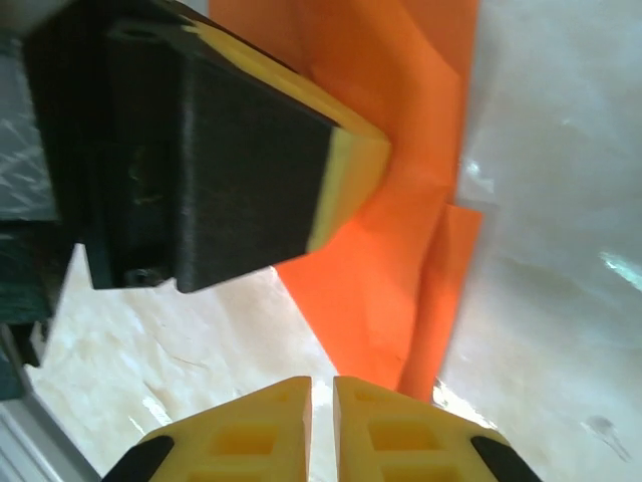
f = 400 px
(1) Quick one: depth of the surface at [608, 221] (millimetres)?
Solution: 105 millimetres
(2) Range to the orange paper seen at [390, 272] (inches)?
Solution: 5.3 inches
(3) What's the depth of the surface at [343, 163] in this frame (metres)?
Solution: 0.095 metres
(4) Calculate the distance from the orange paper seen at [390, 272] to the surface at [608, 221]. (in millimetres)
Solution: 63 millimetres
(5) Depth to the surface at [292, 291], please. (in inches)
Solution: 6.0 inches
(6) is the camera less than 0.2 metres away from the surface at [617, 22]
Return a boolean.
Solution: True
